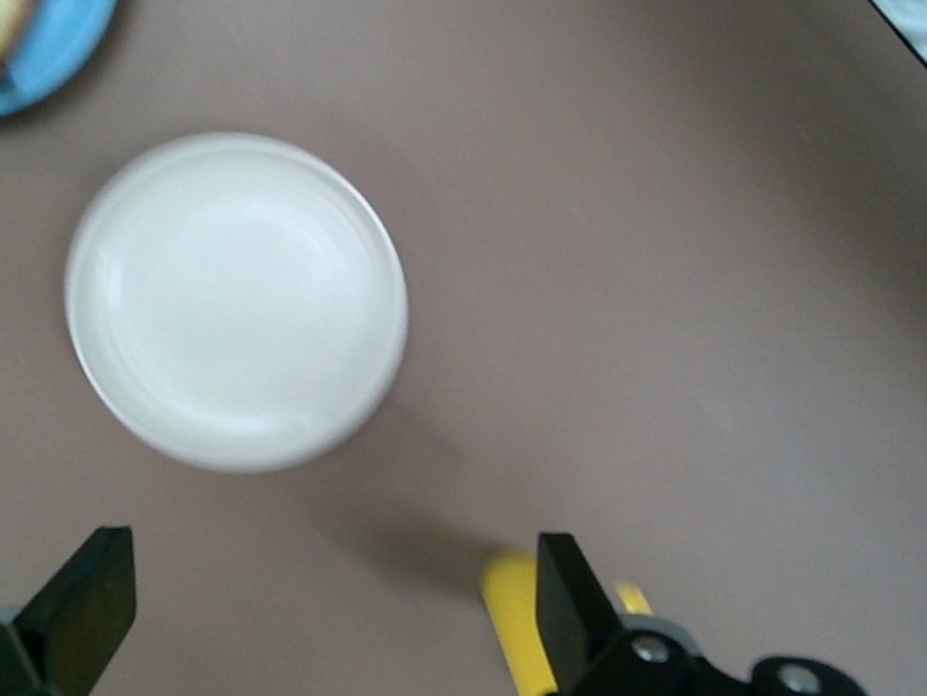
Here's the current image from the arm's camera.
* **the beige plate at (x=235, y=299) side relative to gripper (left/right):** left
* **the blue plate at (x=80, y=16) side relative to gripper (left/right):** left
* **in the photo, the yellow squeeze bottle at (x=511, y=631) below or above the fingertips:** below
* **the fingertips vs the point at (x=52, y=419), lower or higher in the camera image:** lower
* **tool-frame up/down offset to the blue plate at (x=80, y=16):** up: 0.192 m
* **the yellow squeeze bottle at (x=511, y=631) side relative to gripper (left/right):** right
